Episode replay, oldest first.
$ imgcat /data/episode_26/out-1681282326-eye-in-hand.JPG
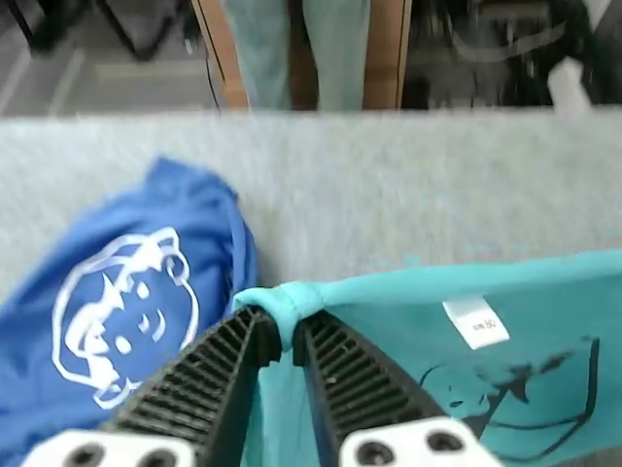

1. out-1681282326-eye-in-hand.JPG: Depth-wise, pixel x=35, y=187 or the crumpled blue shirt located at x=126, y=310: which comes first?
The crumpled blue shirt located at x=126, y=310.
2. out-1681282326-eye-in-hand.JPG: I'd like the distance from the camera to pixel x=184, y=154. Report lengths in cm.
Roughly 50.0 cm.
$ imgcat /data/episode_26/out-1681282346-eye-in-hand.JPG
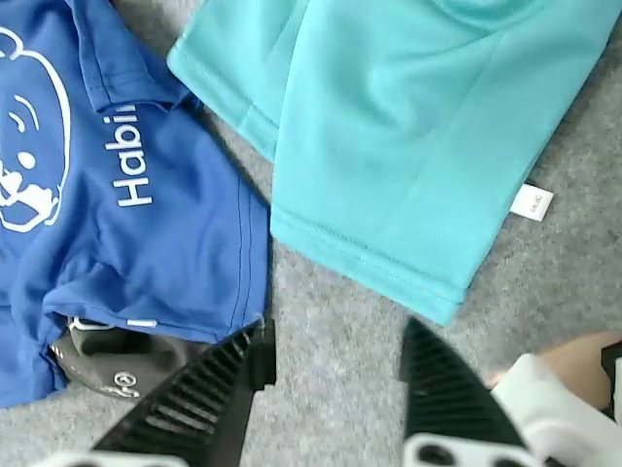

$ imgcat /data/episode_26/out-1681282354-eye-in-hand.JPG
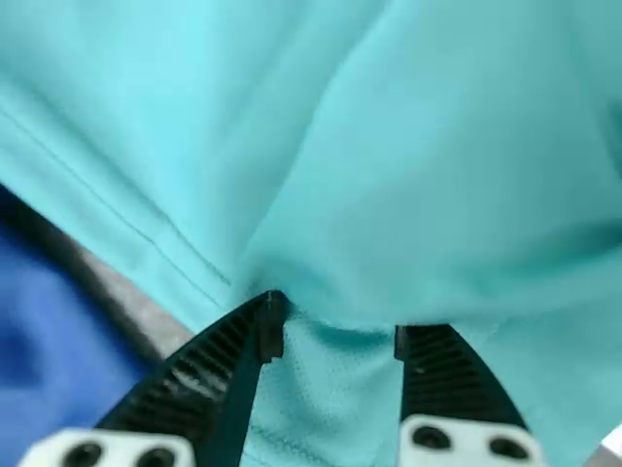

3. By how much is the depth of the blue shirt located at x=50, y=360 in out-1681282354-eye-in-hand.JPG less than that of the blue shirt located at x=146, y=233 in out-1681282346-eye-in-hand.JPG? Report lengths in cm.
14.2 cm.
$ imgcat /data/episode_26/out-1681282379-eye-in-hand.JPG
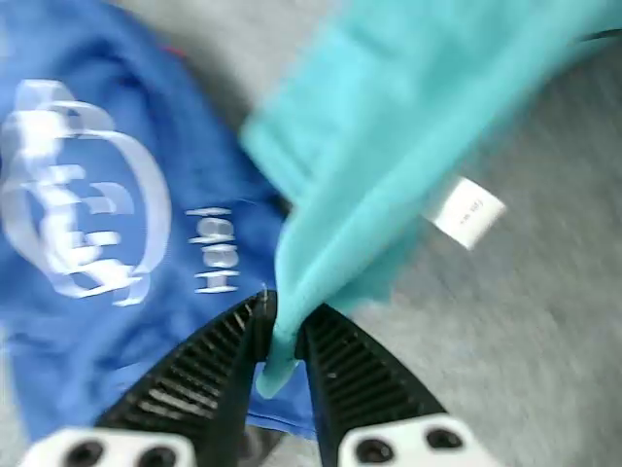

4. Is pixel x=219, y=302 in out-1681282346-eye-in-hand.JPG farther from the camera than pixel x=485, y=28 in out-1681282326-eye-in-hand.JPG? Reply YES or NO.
NO.
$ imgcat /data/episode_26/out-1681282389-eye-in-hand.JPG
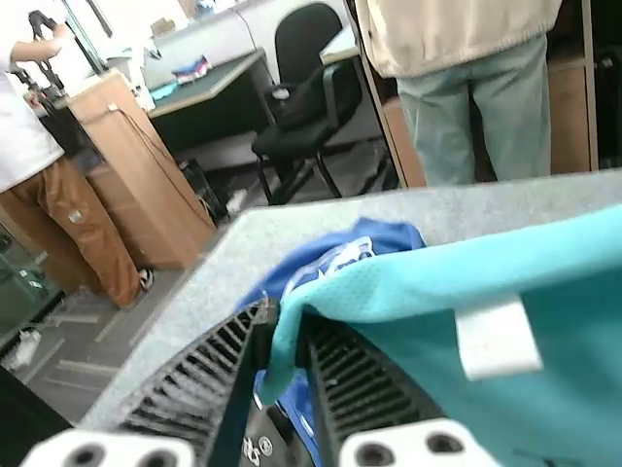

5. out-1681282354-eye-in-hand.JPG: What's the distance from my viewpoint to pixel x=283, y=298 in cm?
Roughly 12.5 cm.
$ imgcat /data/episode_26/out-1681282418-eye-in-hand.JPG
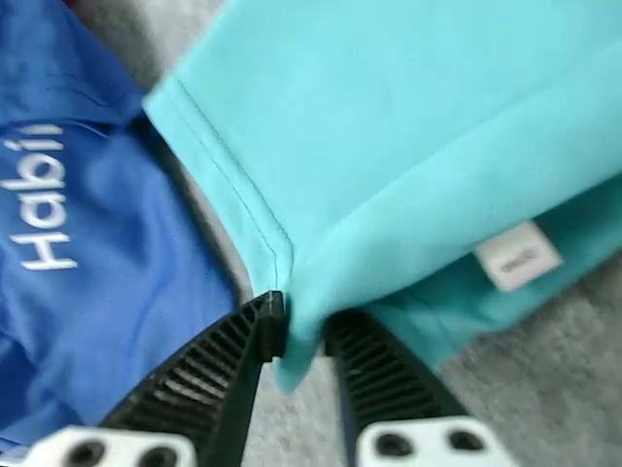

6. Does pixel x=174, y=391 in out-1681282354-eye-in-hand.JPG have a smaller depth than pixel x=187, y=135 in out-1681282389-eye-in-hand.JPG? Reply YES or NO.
YES.
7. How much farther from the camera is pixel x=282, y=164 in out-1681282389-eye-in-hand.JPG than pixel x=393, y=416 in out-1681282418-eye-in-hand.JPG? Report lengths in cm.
230.3 cm.
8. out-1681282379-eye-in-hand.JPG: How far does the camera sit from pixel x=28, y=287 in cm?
Roughly 34.9 cm.
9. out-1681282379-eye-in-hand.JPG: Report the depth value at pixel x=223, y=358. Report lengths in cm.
Roughly 10.2 cm.
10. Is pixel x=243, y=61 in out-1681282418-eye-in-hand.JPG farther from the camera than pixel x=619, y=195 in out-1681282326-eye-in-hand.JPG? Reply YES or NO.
NO.
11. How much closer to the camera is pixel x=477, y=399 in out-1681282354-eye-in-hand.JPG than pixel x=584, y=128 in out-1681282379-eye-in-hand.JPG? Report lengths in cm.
15.3 cm.
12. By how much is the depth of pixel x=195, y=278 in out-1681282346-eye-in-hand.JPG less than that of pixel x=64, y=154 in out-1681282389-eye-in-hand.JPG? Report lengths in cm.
168.9 cm.
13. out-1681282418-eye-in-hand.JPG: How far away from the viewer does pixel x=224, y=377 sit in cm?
Roughly 9.6 cm.
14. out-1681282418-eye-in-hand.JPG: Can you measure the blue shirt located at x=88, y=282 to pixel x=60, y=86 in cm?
Roughly 7.8 cm.
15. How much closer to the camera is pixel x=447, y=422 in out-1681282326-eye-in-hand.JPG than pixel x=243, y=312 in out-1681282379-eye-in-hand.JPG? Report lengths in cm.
4.4 cm.
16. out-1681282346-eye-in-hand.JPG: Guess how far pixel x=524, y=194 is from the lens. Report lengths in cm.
Roughly 20.5 cm.
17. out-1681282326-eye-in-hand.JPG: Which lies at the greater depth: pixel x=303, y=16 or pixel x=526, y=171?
Pixel x=303, y=16.
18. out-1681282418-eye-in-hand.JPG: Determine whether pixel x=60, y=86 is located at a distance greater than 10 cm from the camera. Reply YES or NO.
YES.
